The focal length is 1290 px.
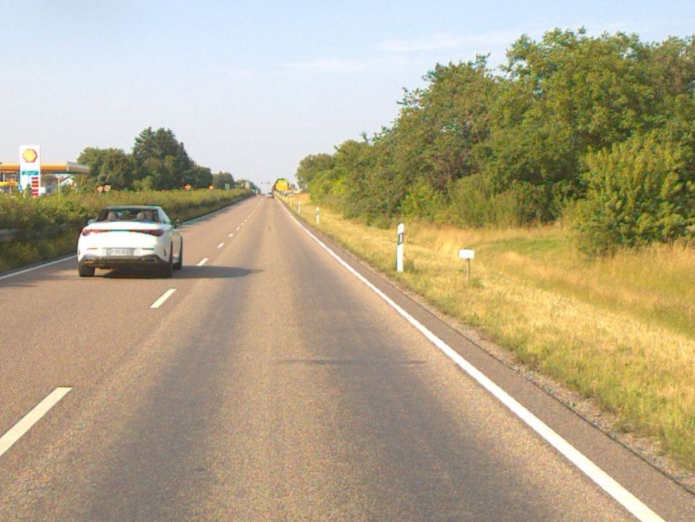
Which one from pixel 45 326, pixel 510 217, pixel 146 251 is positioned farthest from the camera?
pixel 510 217

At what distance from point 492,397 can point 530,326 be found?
6431 mm

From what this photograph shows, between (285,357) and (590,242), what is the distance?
2898 cm

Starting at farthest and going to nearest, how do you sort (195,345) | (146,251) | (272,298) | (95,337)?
(146,251)
(272,298)
(95,337)
(195,345)

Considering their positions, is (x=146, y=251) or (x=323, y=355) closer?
(x=323, y=355)

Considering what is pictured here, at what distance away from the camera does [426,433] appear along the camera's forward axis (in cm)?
881

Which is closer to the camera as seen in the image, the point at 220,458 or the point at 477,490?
the point at 477,490

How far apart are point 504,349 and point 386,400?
4386mm

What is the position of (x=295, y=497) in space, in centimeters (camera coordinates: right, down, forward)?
(-27, 117, 677)

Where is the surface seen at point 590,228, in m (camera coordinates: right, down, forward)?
(7.56, -0.96, 40.33)

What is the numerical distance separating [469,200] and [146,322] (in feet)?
163

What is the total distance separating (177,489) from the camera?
6.89 metres

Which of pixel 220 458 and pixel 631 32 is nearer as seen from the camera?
pixel 220 458

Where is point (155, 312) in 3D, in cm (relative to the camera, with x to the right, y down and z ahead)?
(-265, 68, 1763)

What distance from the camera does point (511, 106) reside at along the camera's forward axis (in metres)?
72.4

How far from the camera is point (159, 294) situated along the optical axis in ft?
68.3

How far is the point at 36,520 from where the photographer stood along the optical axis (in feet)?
19.9

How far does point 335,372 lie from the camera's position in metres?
11.8

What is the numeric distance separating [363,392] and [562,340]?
4.36 meters

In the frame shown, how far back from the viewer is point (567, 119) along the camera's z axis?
72548 millimetres

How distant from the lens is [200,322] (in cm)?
1647

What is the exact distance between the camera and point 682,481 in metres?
7.29

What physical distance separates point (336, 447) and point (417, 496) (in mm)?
1453
